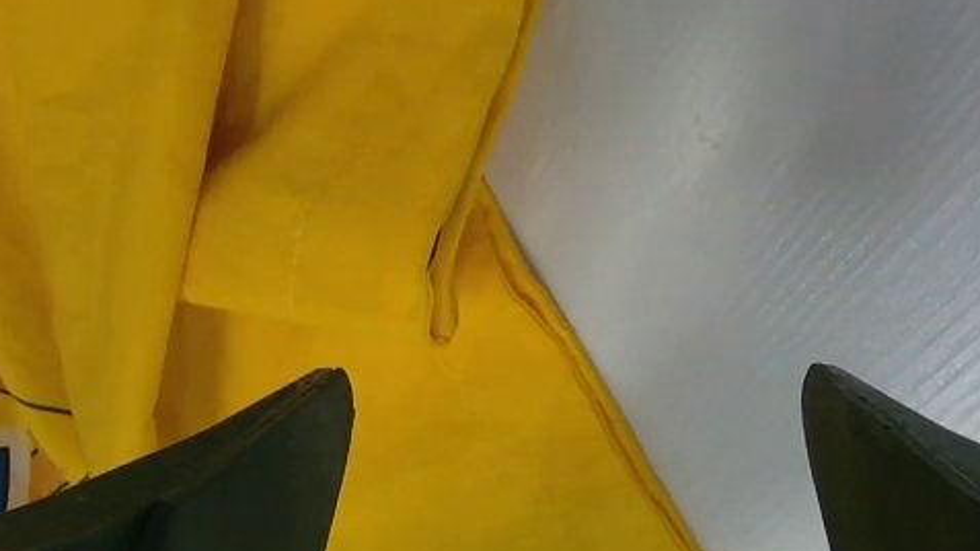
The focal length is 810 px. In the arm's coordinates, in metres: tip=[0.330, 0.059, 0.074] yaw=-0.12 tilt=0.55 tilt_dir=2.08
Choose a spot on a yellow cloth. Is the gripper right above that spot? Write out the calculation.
Yellow cloth: at (214, 27)
Spot straight below the gripper: (656, 269)
Gap right in the image ≈ -0.109 m
Gap up in the image ≈ 0.056 m
Image right, in the arm's axes = (cos(yaw), sin(yaw)) = (cos(-0.12), sin(-0.12)) = (0.993, -0.120)
Image up, in the arm's axes = (-sin(yaw), cos(yaw)) = (0.120, 0.993)
Move = gap right * image right + gap up * image up = -0.109 * (0.993, -0.120) + 0.056 * (0.120, 0.993) = (-0.102, 0.069) m
Goal = tip + move = (0.330, 0.059) + (-0.102, 0.069) = (0.228, 0.128) m
Length of the move = sqrt((-0.102)^2 + 0.069^2) = 0.123 m
Lined up (within 0.02 m)? 0.123 >= 0.02, so no
